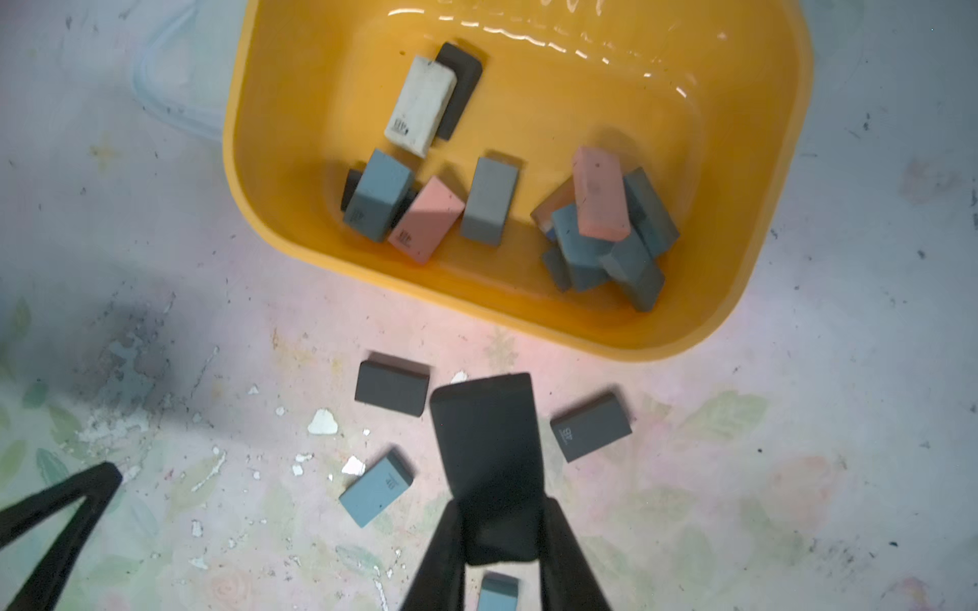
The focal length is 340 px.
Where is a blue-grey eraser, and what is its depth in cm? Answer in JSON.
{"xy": [375, 491], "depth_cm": 22.6}
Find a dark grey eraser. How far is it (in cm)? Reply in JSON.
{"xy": [596, 425], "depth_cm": 21.3}
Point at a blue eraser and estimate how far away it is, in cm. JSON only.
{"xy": [650, 217], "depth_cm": 18.7}
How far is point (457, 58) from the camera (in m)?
0.20
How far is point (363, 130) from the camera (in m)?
0.22
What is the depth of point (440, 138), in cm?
21.0
